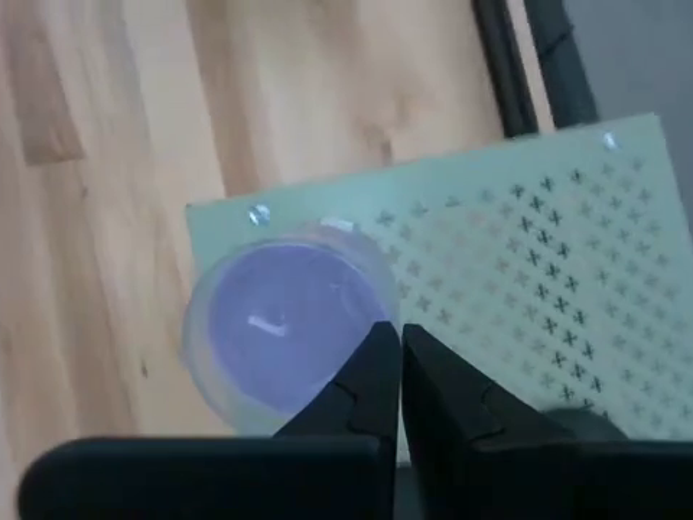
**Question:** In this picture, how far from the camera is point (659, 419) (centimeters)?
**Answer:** 21.3cm

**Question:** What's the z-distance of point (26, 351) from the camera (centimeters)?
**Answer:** 32.6cm

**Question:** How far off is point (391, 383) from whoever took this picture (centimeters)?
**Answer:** 7.4cm

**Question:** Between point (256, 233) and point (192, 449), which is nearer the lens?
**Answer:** Point (192, 449)

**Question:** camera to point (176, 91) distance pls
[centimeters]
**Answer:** 35.4cm

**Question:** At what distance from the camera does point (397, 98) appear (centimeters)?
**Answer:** 37.4cm

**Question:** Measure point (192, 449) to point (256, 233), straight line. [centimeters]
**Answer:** 16.9cm

